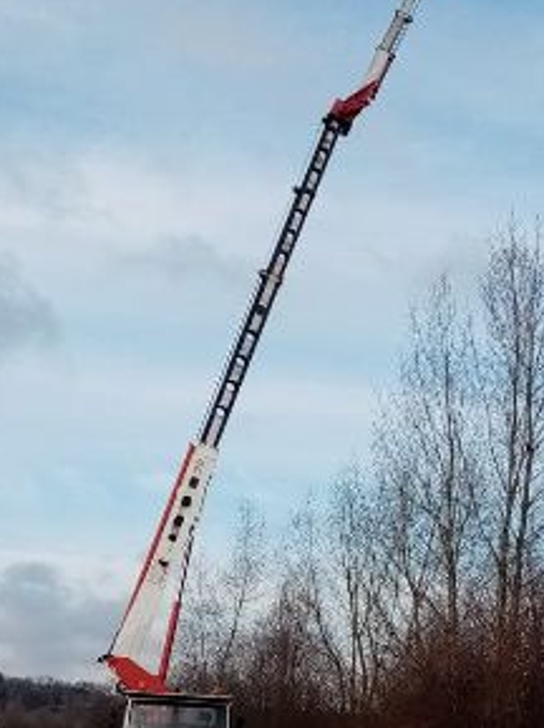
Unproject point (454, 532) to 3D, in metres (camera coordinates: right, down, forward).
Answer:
(3.76, 3.49, 30.14)

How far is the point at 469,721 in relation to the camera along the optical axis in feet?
59.8

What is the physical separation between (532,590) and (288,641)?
37.5 meters

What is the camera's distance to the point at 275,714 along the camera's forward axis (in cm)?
5043

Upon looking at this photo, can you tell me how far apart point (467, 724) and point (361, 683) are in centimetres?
2570

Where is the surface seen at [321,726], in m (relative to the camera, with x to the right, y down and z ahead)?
(1.32, 9.73, 39.17)

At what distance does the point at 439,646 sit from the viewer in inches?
785

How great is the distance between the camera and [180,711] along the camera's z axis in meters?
26.3

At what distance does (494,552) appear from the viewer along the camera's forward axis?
93.2ft

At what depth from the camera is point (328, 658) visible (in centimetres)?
5297

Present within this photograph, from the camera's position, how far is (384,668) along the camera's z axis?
2517cm

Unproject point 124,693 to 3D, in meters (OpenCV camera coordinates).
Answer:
(-2.70, 6.08, 27.03)

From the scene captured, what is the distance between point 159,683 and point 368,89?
40.6 feet

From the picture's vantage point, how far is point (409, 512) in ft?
115

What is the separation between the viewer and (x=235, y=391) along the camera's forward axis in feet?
96.1
